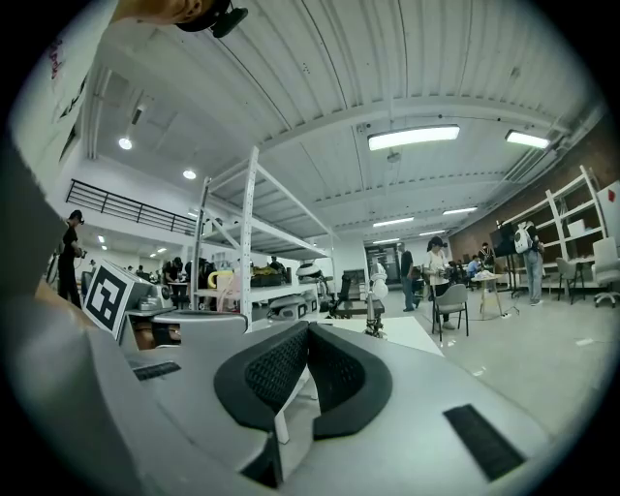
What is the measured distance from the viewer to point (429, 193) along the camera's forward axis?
3051 millimetres

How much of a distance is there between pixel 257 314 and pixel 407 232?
18.415 ft

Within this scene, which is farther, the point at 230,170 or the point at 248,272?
the point at 230,170

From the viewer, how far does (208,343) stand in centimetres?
11.6

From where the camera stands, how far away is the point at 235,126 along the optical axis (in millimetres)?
1406

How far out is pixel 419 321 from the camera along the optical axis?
2.37 metres

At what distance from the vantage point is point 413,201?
137.53 inches

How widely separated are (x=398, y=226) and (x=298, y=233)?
4.30 meters

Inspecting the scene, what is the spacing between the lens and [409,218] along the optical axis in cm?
377.4

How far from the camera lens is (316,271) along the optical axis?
69.80 inches

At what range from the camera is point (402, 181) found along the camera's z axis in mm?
2683

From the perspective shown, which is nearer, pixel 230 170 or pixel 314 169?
pixel 230 170

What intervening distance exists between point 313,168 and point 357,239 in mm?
3782

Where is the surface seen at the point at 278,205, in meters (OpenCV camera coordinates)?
(-0.336, -0.438, 1.486)

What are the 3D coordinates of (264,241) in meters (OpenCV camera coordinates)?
(-0.413, -0.052, 1.291)

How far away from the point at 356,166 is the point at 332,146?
0.64 m

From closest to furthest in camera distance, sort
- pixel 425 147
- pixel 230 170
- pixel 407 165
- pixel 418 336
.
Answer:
pixel 418 336 → pixel 230 170 → pixel 425 147 → pixel 407 165
